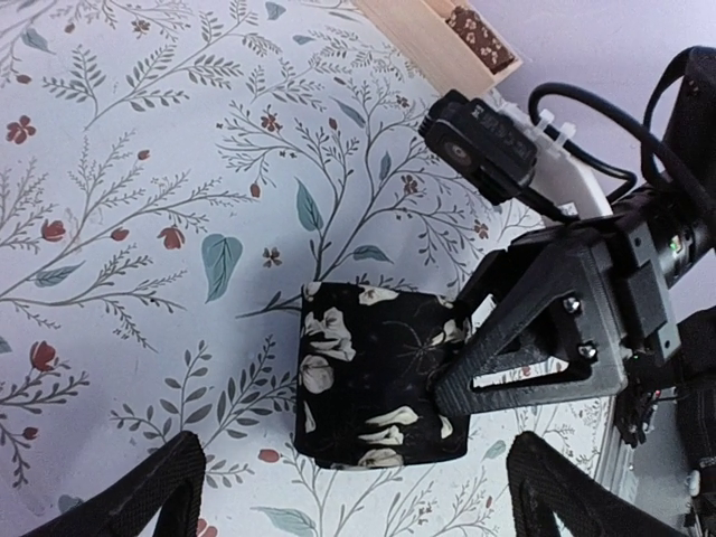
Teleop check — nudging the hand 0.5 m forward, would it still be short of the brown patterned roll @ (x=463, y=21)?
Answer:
no
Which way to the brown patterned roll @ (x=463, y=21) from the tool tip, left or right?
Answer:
In this image, the brown patterned roll @ (x=463, y=21) sits on the gripper's right.
